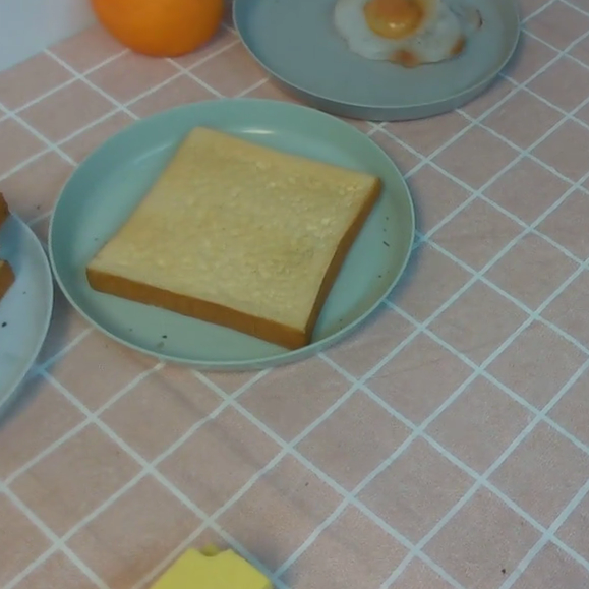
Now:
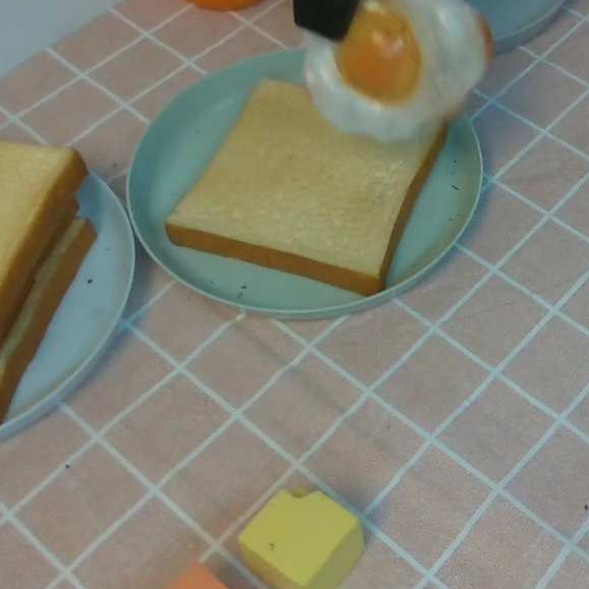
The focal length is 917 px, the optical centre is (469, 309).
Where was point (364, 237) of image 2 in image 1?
[292, 290]
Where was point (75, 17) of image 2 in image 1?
[7, 56]
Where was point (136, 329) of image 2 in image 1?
[50, 375]
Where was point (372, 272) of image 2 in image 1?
[298, 325]
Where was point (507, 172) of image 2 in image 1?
[438, 231]
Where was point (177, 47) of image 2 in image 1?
[110, 91]
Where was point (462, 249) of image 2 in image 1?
[390, 306]
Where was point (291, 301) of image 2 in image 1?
[213, 352]
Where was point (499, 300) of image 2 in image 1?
[426, 358]
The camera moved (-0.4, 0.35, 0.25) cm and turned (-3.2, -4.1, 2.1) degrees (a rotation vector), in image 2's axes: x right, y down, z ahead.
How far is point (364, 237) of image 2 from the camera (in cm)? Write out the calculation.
Match in image 1: (292, 290)
Lens distortion: small
With the camera's turn undone = (292, 290) rotated by (3.2, 4.1, -2.1) degrees = (357, 244)
Parallax in x = 357 - 364 = -7 px, too small to triangulate
Depth by eye ≈ 46.9 cm
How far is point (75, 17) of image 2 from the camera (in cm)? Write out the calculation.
Match in image 1: (7, 56)
Lens distortion: small
With the camera's turn undone = (7, 56) rotated by (3.2, 4.1, -2.1) degrees = (70, 25)
Parallax in y = 25 - 17 = 8 px, too small to triangulate
Depth by eye ≈ 57.8 cm
